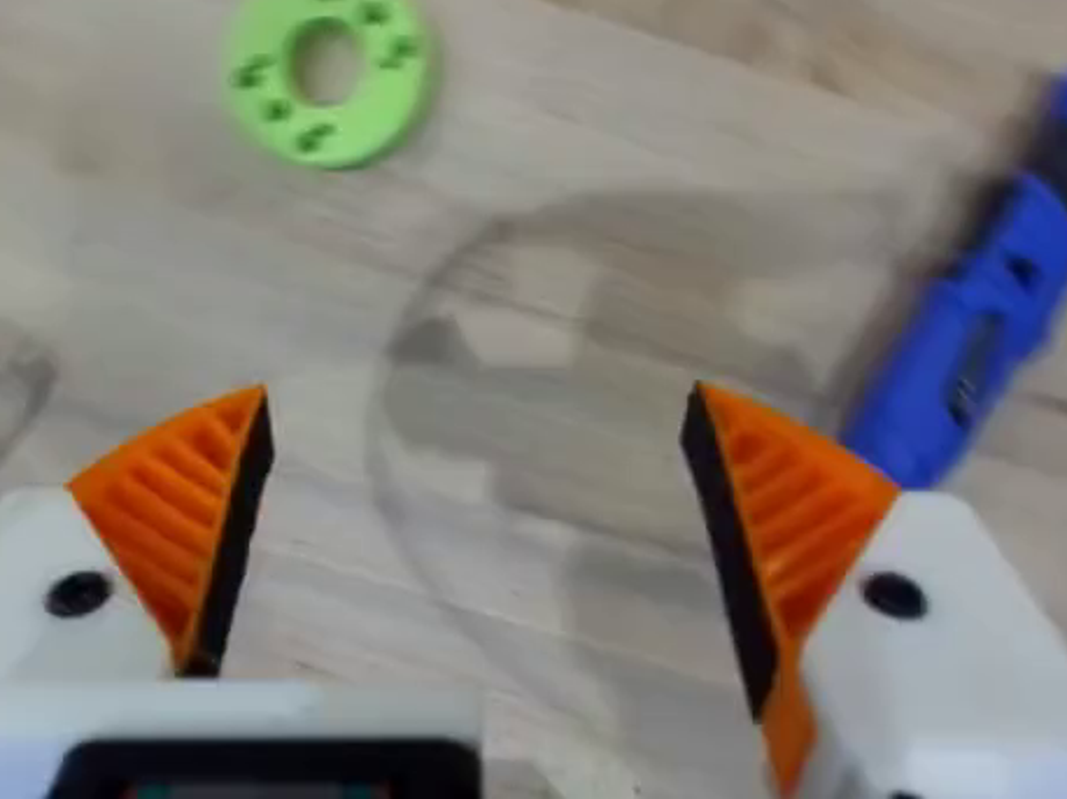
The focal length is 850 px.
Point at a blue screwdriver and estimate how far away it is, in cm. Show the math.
Position in the image: (991, 310)
Endpoints: (961, 248), (1057, 309)
Size in the image = sqrt((1057 - 961)^2 + (309 - 248)^2) = 114 px
True size: about 4.5 cm
Distance from the camera = focal length * true size / size in the image = 850 * 4.5 / 114 = 33.6 cm
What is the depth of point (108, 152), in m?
0.400
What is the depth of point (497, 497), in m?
0.412
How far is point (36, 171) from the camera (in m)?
0.403
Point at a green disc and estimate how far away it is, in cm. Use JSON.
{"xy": [329, 64], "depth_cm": 38.6}
